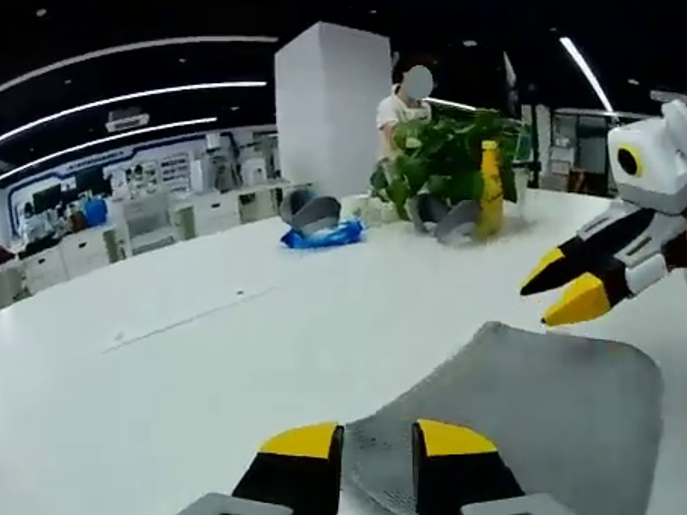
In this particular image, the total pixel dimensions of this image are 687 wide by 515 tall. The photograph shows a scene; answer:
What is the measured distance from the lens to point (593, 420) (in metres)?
0.145

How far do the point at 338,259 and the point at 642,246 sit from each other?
1.592 ft

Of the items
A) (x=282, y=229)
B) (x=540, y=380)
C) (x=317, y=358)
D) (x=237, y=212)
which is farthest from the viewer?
(x=237, y=212)

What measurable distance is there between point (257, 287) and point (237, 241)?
37.9 centimetres

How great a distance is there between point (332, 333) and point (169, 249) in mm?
738

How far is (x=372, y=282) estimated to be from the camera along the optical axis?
463 mm

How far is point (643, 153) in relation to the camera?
0.461 feet

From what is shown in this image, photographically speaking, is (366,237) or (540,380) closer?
(540,380)

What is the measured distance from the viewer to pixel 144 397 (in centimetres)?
24.6

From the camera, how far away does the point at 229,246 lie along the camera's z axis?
2.579ft

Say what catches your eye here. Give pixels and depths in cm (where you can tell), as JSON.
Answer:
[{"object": "green potted plant", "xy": [439, 167], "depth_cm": 67.1}, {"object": "blue packet", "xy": [322, 234], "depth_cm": 68.0}, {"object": "grey terry towel", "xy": [552, 402], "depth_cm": 17.4}, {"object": "large white round-edged table", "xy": [112, 379]}]

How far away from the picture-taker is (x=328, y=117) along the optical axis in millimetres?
3199

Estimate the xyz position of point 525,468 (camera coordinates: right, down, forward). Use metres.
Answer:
(0.100, 0.120, 0.131)

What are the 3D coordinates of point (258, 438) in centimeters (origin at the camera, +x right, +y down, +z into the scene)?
(-6.6, 12.9, 20.1)

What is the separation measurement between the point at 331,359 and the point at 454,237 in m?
0.425

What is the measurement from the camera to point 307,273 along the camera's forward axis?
53.1 centimetres

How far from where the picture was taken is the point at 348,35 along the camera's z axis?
310.5cm

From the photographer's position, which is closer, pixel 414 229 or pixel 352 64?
pixel 414 229
